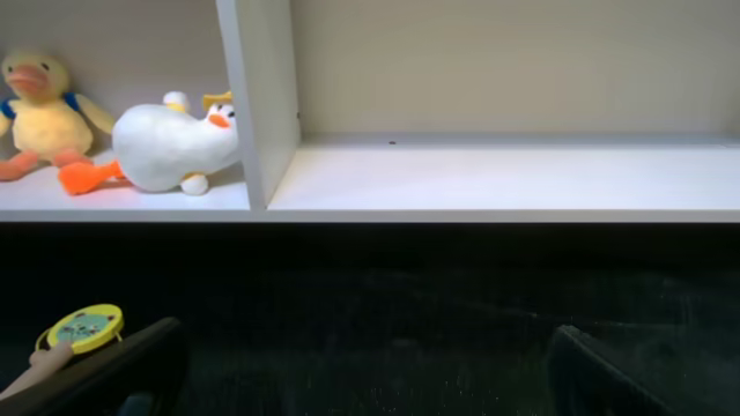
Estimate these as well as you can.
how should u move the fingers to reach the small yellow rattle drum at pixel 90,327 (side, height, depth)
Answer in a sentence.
The move that takes the tool tip to the small yellow rattle drum at pixel 90,327, in its own frame, is 21.9 centimeters to the left, 14.5 centimeters down and 13.8 centimeters forward.
